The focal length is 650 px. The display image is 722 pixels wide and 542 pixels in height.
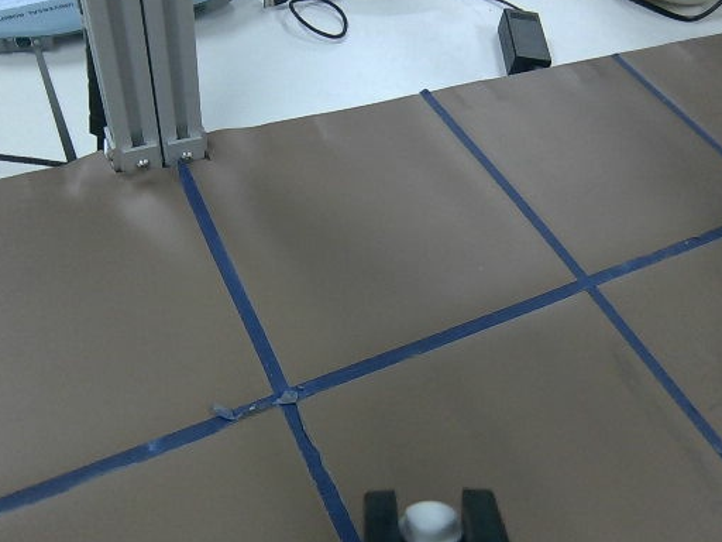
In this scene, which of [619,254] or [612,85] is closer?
[619,254]

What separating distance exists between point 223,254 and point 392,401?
156 mm

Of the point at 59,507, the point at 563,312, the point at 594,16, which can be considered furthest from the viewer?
the point at 594,16

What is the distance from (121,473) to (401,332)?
189mm

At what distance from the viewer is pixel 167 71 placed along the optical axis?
1.445ft

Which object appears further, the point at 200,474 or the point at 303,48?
the point at 303,48

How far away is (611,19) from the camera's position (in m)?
0.873

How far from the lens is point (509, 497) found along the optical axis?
0.372 metres

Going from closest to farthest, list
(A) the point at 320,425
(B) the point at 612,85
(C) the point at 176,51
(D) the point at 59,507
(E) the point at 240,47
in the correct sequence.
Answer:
(D) the point at 59,507 → (A) the point at 320,425 → (C) the point at 176,51 → (B) the point at 612,85 → (E) the point at 240,47

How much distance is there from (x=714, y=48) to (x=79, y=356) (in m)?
0.723

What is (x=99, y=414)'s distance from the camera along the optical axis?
372 mm

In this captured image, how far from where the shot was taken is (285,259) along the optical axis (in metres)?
0.460

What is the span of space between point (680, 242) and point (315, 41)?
1.460ft

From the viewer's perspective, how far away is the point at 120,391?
0.383 meters

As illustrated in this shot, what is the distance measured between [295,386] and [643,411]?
0.228 m

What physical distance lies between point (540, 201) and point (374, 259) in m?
0.159

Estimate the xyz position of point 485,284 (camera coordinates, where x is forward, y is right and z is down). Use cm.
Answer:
(47.1, 9.0, 1.0)

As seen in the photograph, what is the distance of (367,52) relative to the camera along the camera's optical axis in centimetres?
74.5

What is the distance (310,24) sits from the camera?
76.3cm

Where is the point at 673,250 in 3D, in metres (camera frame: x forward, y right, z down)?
(0.520, 0.251, -0.016)

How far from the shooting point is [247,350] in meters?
0.411

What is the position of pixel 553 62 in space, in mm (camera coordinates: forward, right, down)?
(787, 230, -248)

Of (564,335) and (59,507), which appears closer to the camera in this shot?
(59,507)
